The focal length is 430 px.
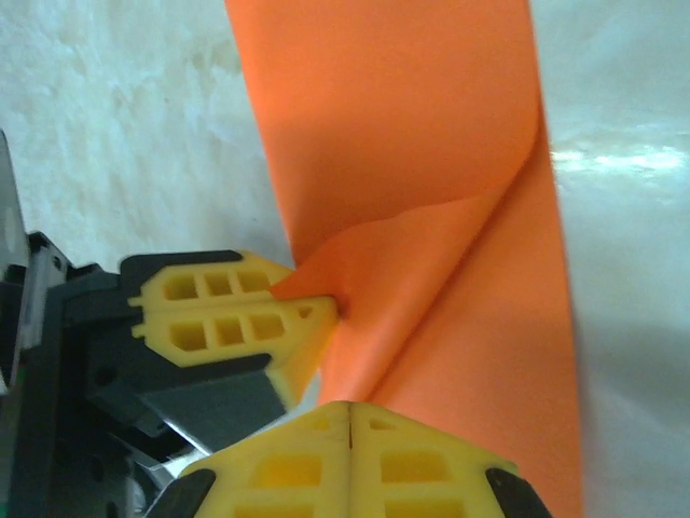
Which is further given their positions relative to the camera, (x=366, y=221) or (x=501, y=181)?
(x=366, y=221)

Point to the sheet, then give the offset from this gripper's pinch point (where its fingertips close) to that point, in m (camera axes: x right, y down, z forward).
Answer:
(411, 130), offset (0.018, -0.074, 0.029)

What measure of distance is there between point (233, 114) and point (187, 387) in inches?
4.62

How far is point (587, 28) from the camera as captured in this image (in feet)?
0.29

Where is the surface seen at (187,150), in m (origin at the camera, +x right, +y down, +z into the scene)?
(-0.079, -0.056, 0.210)

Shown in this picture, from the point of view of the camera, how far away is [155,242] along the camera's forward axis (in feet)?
0.83

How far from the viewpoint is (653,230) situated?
0.09m

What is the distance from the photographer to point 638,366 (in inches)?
3.77

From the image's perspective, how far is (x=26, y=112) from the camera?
392 millimetres

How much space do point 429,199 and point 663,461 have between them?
0.279 feet

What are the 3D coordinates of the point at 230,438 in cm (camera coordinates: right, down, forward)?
(-3.8, 5.9, 14.1)

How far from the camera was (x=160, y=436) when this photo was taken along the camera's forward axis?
5.53 inches

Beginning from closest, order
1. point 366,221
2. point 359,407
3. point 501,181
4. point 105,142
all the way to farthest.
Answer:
1. point 359,407
2. point 501,181
3. point 366,221
4. point 105,142

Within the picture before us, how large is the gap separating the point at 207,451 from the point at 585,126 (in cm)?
14.4

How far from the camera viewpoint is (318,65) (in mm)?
139

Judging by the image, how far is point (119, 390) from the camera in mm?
111

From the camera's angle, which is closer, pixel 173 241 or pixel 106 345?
pixel 106 345

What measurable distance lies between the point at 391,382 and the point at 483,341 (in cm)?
4.0
